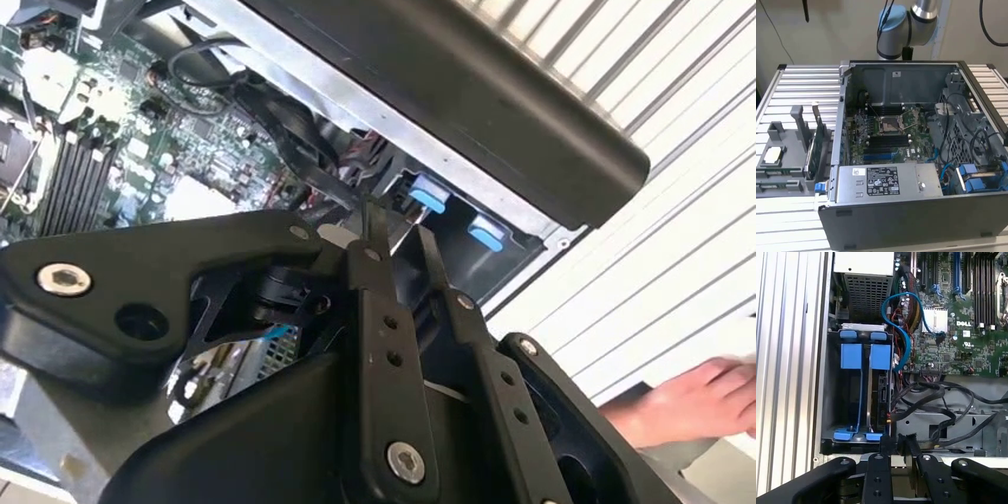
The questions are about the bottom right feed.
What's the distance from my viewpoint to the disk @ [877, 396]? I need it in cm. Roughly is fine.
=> I'd say 22cm.
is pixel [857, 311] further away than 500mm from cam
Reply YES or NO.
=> NO
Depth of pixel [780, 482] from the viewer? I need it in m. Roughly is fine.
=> 0.33m, roughly.
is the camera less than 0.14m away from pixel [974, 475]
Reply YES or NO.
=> YES
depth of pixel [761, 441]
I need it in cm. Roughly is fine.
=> 34cm, roughly.
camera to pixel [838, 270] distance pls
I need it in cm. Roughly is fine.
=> Approximately 21cm.
